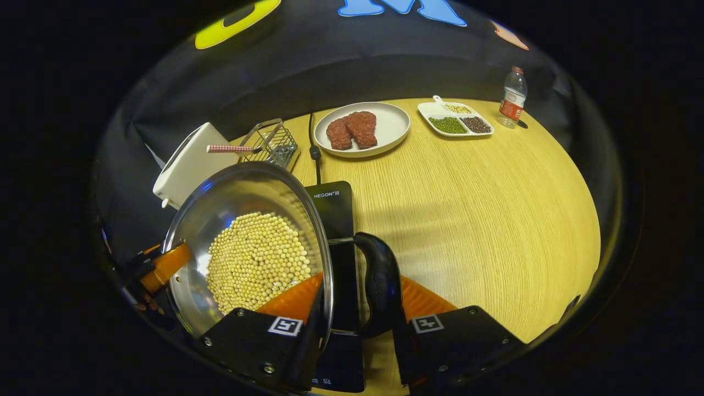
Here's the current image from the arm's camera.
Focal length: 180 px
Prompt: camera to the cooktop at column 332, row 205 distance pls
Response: The camera is 8.4 inches from the cooktop at column 332, row 205.

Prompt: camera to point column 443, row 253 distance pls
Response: The camera is 7.8 inches from point column 443, row 253.

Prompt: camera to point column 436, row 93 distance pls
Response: The camera is 15.0 inches from point column 436, row 93.

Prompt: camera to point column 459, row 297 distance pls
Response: The camera is 6.3 inches from point column 459, row 297.

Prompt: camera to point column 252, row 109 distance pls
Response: The camera is 15.4 inches from point column 252, row 109.

